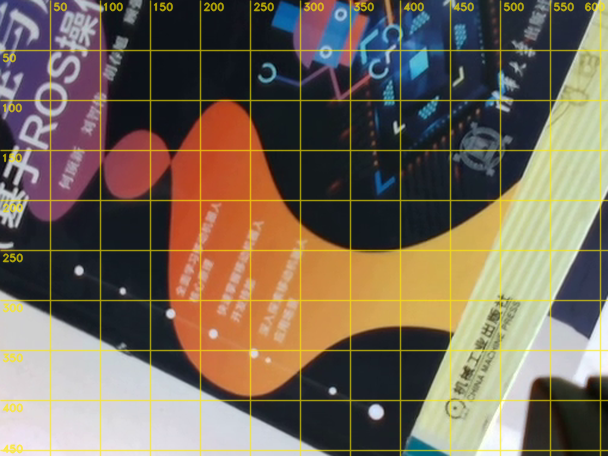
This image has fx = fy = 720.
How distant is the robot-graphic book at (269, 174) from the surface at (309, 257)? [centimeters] 3.1
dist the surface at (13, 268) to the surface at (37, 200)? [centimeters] 2.6
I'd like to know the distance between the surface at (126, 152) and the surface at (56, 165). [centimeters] 2.7
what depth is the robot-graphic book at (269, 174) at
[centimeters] 24.1
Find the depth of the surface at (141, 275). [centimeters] 24.9
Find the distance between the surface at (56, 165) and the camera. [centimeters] 25.9
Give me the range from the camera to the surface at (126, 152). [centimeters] 25.3
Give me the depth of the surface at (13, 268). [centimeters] 26.3
